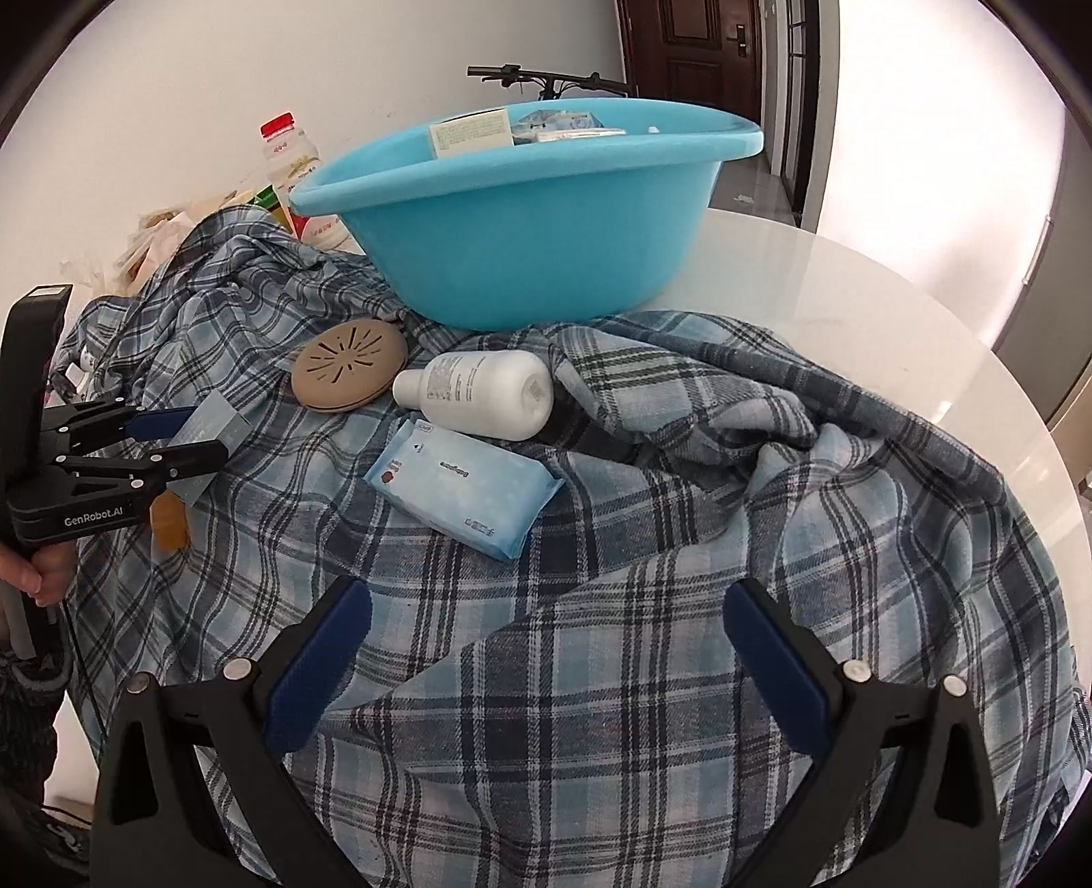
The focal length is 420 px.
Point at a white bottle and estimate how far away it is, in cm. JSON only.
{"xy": [476, 393], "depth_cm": 16.9}
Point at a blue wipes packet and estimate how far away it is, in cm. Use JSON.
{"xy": [483, 494], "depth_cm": 17.0}
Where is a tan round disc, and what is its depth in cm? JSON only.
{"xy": [354, 362], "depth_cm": 24.5}
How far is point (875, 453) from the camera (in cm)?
14.8
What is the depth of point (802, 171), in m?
1.576
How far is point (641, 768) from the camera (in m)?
0.120
